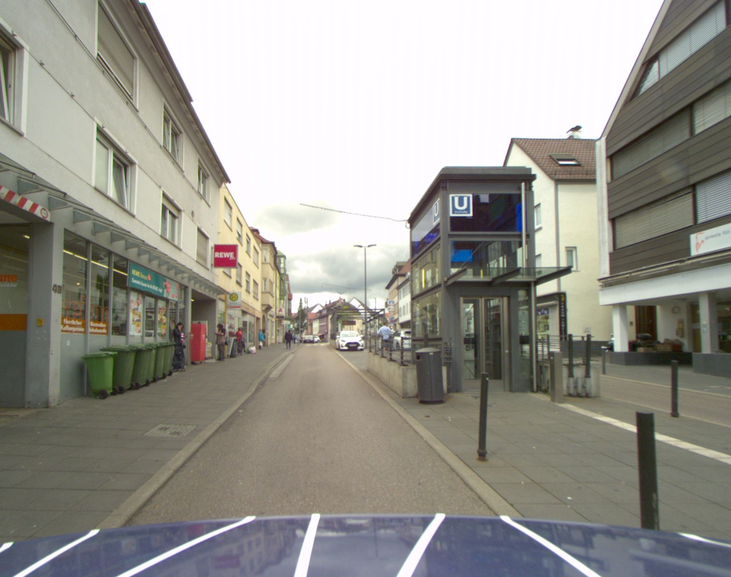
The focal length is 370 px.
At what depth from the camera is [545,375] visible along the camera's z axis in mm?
8120

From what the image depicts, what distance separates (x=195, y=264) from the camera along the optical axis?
1422cm

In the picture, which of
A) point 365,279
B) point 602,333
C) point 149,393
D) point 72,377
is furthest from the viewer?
point 365,279

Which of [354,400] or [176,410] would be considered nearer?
[176,410]

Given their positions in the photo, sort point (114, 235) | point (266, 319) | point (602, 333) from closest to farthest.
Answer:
point (114, 235) < point (602, 333) < point (266, 319)

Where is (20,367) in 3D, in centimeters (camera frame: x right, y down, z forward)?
(-615, 136, 565)

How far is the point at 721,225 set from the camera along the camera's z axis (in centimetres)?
1344

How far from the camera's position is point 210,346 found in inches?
632

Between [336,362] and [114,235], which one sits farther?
[336,362]

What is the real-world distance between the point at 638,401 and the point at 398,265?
184 ft

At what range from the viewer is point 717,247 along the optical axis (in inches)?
521

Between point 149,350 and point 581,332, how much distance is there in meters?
20.2

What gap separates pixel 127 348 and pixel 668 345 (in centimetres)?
2061

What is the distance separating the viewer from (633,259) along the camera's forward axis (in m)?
16.4

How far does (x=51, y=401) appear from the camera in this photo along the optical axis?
580 cm

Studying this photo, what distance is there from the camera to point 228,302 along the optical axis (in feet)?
57.8

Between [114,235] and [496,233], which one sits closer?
[114,235]

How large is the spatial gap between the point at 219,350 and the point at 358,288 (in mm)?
40885

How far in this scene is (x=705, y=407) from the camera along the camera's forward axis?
8.65 metres

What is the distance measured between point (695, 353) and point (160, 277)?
20.6 m

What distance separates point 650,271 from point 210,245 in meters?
17.6

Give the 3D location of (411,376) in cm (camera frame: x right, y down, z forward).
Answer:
(88, 184, 766)

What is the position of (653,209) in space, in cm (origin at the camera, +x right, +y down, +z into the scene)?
(1060, -284, 1602)
